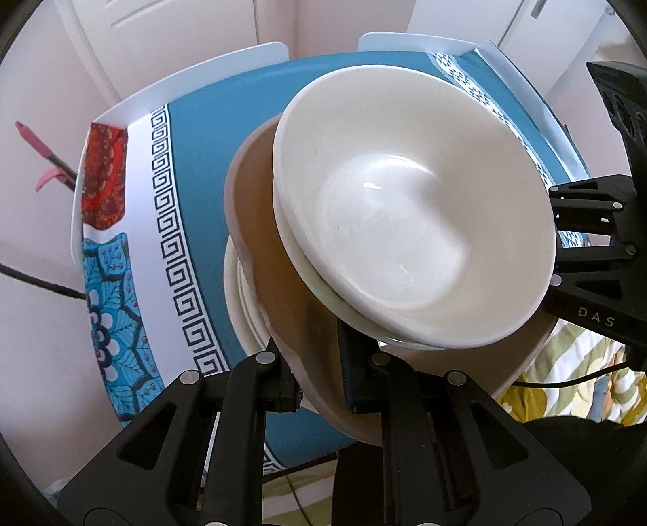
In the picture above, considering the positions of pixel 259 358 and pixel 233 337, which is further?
pixel 233 337

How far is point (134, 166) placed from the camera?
0.18 metres

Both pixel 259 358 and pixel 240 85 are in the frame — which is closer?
pixel 259 358

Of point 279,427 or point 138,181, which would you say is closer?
point 279,427

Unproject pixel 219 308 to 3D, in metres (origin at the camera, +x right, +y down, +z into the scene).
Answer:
(-0.071, 0.040, 0.156)

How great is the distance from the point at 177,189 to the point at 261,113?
0.11 metres

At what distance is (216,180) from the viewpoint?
0.607ft

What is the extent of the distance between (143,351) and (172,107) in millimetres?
243

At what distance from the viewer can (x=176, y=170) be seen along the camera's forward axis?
0.600 feet

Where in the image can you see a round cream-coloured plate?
(243, 308)

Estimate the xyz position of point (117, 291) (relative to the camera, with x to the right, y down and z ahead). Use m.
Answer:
(-0.168, 0.033, 0.147)

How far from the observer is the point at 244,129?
0.668 ft

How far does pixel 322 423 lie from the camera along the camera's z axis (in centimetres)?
13.3

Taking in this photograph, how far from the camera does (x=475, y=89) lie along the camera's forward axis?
0.26 meters

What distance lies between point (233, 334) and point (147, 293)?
77mm

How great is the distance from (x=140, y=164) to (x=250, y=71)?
0.509ft

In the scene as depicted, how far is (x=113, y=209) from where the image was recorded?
165 millimetres

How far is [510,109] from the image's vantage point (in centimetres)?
26.3
